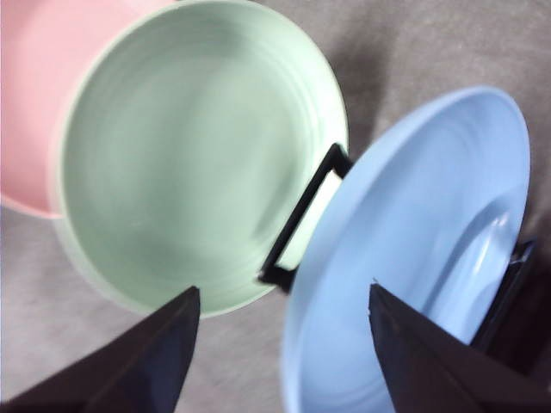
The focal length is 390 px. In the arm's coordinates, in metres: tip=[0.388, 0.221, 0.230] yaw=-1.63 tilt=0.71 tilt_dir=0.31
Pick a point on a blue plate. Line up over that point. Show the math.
Blue plate: at (422, 219)
Going straight down, the gripper lands at: (300, 300)
Error right in the image ~ 0.050 m
Error up in the image ~ 0.049 m
Image right, in the arm's axes = (cos(yaw), sin(yaw)) = (cos(-1.63), sin(-1.63)) = (-0.059, -0.998)
Image up, in the arm's axes = (-sin(yaw), cos(yaw)) = (0.998, -0.059)
Move = error right * image right + error up * image up = 0.050 * (-0.059, -0.998) + 0.049 * (0.998, -0.059) = (0.046, -0.053) m
Target = tip + move = (0.388, 0.221) + (0.046, -0.053) = (0.434, 0.168) m
Distance to move = sqrt(0.046**2 + (-0.053)**2) = 0.070 m
Lined up before moving (within 0.02 m)? 0.070 >= 0.02, so no
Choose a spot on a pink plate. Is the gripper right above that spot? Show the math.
Pink plate: at (52, 38)
Going straight down, the gripper lands at: (300, 300)
Error right in the image ~ -0.218 m
Error up in the image ~ 0.207 m
Image right, in the arm's axes = (cos(yaw), sin(yaw)) = (cos(-1.63), sin(-1.63)) = (-0.059, -0.998)
Image up, in the arm's axes = (-sin(yaw), cos(yaw)) = (0.998, -0.059)
Move = error right * image right + error up * image up = -0.218 * (-0.059, -0.998) + 0.207 * (0.998, -0.059) = (0.219, 0.205) m
Target = tip + move = (0.388, 0.221) + (0.219, 0.205) = (0.607, 0.426) m
Distance to move = sqrt(0.219**2 + 0.205**2) = 0.300 m
Lined up (within 0.02 m)? 0.300 >= 0.02, so no
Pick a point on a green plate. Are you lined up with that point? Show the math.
Green plate: at (205, 118)
Going straight down, the gripper lands at: (300, 300)
Error right in the image ~ -0.077 m
Error up in the image ~ 0.117 m
Image right, in the arm's axes = (cos(yaw), sin(yaw)) = (cos(-1.63), sin(-1.63)) = (-0.059, -0.998)
Image up, in the arm's axes = (-sin(yaw), cos(yaw)) = (0.998, -0.059)
Move = error right * image right + error up * image up = -0.077 * (-0.059, -0.998) + 0.117 * (0.998, -0.059) = (0.121, 0.070) m
Target = tip + move = (0.388, 0.221) + (0.121, 0.070) = (0.509, 0.291) m
Distance to move = sqrt(0.121**2 + 0.070**2) = 0.140 m
Lined up (within 0.02 m)? 0.140 >= 0.02, so no
